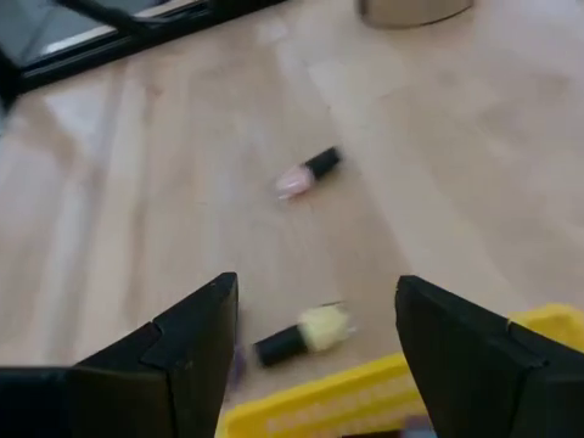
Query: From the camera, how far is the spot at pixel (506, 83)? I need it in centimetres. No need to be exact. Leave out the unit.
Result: 34
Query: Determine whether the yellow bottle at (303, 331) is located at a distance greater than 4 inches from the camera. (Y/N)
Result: Y
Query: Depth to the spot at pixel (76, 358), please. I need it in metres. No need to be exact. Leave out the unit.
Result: 0.26
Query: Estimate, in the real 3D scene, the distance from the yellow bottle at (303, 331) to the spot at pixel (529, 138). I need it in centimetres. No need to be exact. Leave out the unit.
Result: 22
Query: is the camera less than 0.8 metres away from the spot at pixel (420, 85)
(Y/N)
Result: Y
